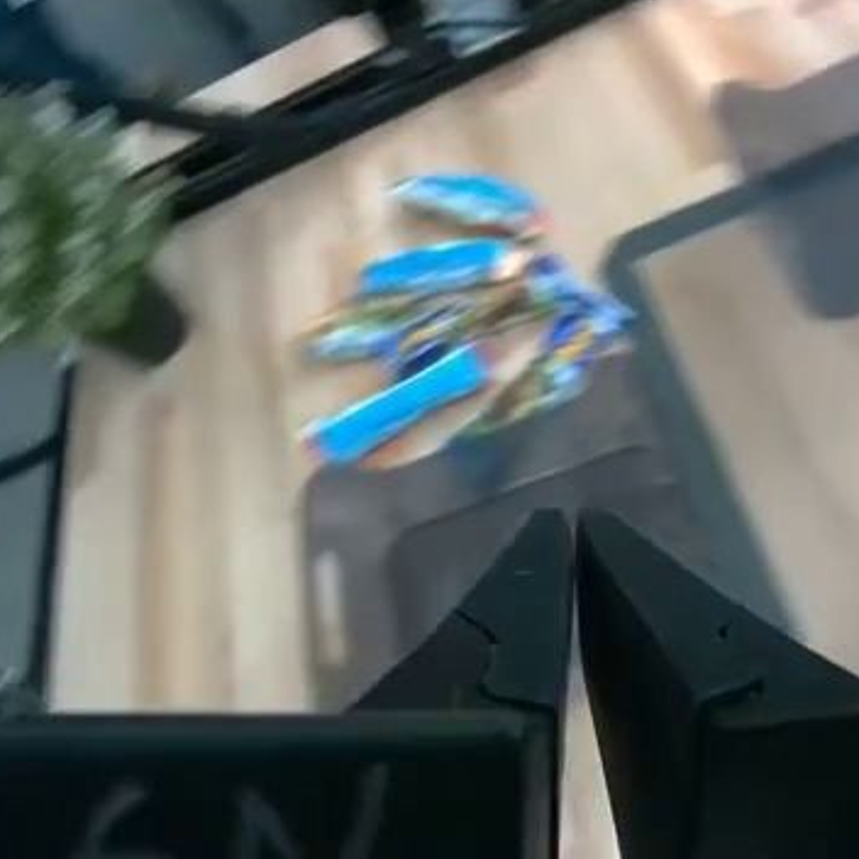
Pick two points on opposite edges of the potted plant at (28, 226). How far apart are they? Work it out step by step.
Physical size ≈ 15.7 cm
Edges: (28, 93), (28, 342)
Apparent size = 342 − 93 = 249 px
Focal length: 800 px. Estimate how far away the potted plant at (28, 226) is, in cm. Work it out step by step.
Depth = focal length × physical size / apparent size = 800 × 15.7 / 249 = 50.4 cm
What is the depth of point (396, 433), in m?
0.503
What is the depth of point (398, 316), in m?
0.534
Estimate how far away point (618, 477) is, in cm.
44.2
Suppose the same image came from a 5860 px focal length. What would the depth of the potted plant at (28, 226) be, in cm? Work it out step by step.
Depth = focal length × physical size / apparent size = 5860 × 15.7 / 249 = 369.5 cm
